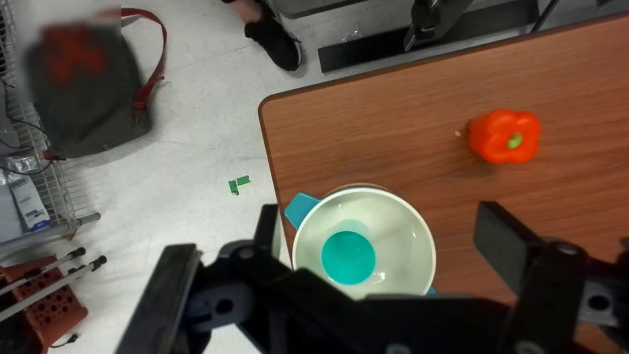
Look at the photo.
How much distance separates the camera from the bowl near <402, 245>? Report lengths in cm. ~36.9 cm
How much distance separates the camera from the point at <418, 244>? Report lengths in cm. ~34.9 cm
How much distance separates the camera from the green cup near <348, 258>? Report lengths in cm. ~36.6 cm
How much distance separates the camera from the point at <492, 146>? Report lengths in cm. ~29.9 cm
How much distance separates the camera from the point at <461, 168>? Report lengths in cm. ~35.8 cm
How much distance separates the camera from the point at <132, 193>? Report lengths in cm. ~123.0 cm
